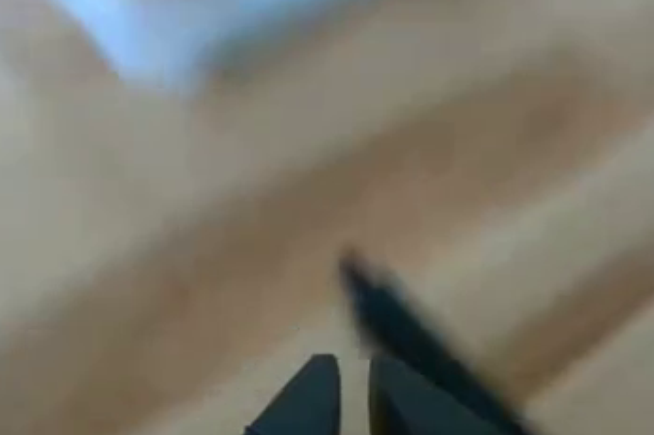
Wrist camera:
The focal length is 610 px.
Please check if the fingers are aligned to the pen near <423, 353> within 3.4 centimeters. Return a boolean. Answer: True
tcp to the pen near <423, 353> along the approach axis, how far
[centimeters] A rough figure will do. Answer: 3
